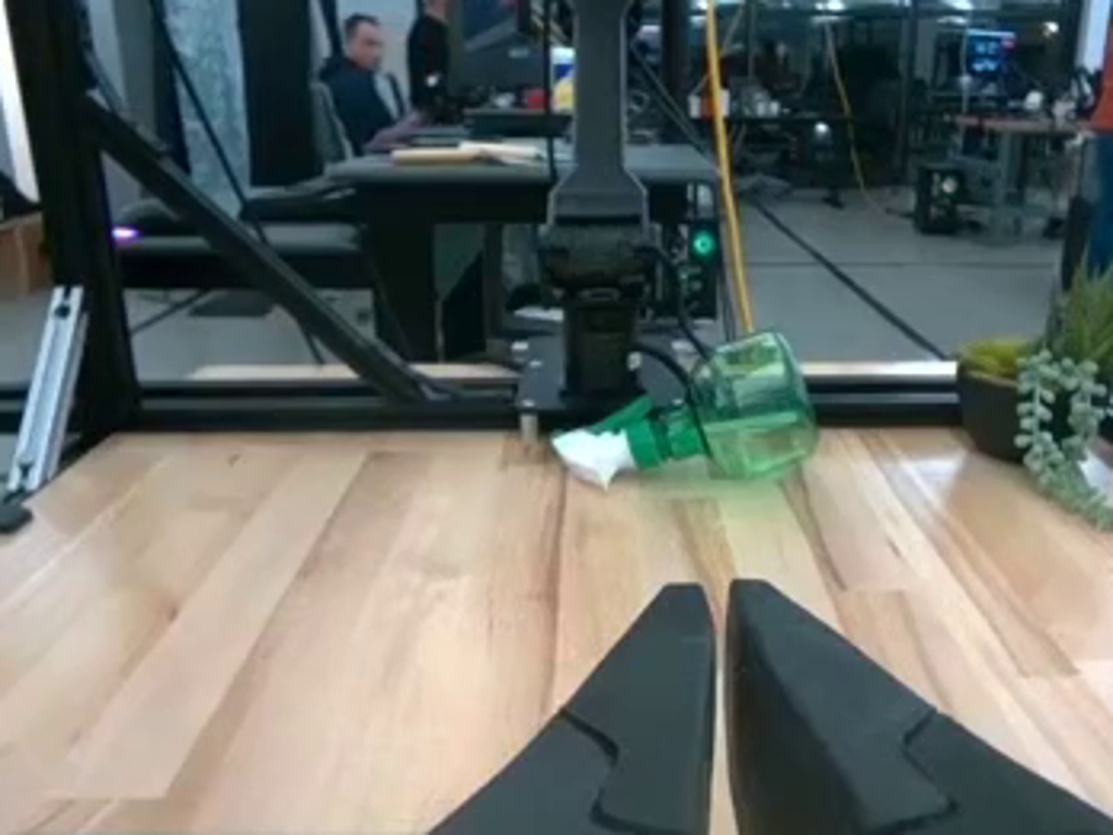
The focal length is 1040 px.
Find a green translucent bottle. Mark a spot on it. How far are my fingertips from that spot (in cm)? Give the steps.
Where the fingertips would meet: at (720, 625), depth: about 10.9 cm
Green translucent bottle: at (740, 423), depth: about 67.6 cm
Forward = object depth - fingertip depth = 67.6 - 10.9 = 56.7 cm
Right of the fingertips: about 6.8 cm
Down from the fingertips: about -3.5 cm
Total distance = sqrt(forward^2 + right^2 + down^2) = sqrt(56.7^2 + 6.8^2 + (-3.5)^2) = 57.2 cm
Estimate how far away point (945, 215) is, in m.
5.731
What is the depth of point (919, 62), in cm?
551.6
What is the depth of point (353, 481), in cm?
67.0
